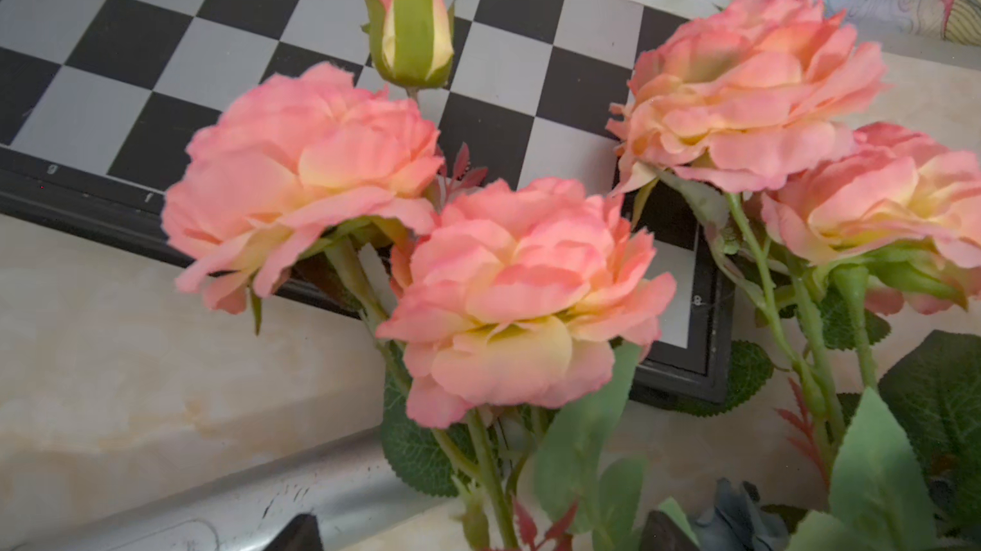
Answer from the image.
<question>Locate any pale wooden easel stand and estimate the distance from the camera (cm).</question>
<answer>I can't find the pale wooden easel stand in this picture.</answer>
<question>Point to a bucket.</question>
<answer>I'd need a view that shows the bucket, and this one doesn't.</answer>
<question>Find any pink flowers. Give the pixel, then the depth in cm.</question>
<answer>519,300, 9.2 centimetres</answer>
